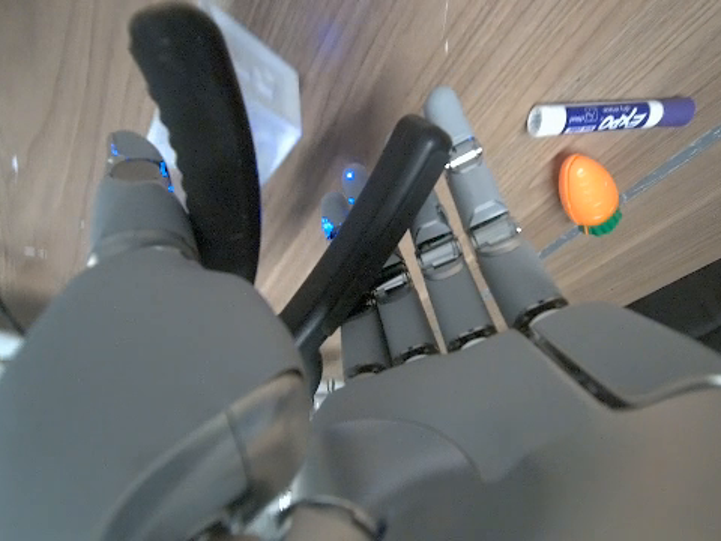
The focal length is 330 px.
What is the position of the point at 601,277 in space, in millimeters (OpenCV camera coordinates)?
(316, 9, 426)

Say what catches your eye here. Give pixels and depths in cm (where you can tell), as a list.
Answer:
- marker (612, 116): 22.4 cm
- grip strengthener (218, 163)

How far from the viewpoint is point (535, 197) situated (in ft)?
0.980

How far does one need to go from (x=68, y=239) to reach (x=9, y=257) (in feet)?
0.167

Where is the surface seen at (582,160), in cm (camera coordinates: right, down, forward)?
(16.8, -7.6, 24.9)

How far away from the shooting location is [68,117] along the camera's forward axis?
0.199 meters

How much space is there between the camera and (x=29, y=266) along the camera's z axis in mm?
282

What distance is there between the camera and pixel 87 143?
0.695ft

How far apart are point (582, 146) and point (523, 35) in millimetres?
110

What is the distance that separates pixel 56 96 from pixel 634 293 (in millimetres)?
649

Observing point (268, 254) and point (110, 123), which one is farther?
point (268, 254)

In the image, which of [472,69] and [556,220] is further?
[556,220]

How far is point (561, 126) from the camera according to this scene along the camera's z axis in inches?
8.78

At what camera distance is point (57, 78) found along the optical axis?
184 mm

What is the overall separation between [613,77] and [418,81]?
0.135 metres

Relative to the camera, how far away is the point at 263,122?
0.160 m

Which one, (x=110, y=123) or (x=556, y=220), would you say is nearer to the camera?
(x=110, y=123)

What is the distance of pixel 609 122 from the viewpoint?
22.6 cm
